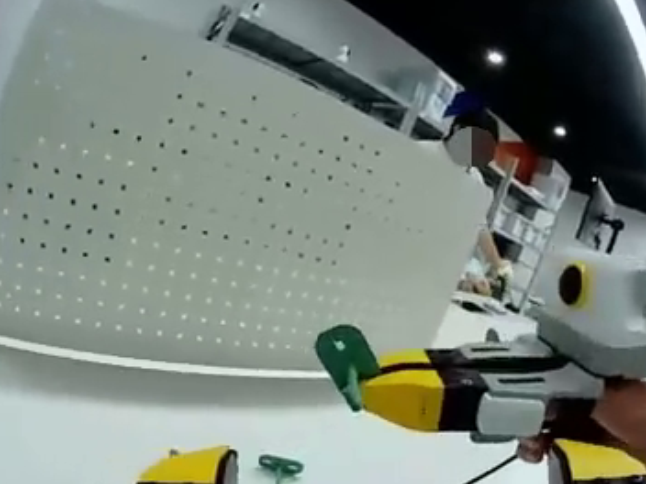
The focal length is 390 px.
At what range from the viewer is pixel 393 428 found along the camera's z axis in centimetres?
48.2

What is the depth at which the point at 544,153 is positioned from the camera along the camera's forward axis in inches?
189.08

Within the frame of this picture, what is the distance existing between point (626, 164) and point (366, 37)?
3.920 meters

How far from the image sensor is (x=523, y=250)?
451.9 cm

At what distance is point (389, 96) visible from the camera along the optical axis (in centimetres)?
272.7

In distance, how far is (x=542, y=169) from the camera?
4654mm

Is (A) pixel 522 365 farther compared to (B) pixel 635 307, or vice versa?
(A) pixel 522 365

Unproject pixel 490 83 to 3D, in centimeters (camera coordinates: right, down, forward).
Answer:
(186.8, -188.6, 392.7)

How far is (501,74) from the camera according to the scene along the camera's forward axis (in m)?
3.664

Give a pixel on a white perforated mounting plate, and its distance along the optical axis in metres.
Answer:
[193, 206], 0.405 metres

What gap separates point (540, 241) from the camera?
14.675ft

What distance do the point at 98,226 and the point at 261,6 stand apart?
2.190 metres

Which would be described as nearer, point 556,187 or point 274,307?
point 274,307

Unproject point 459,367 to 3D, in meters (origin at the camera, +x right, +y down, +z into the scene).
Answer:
(0.074, 0.069, 0.196)

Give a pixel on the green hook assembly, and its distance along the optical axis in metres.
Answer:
(345, 362), 0.182 metres

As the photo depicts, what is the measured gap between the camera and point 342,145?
469mm

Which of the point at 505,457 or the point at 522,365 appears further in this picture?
the point at 505,457

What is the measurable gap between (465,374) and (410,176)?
15.56 inches

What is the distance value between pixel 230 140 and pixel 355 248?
226 millimetres
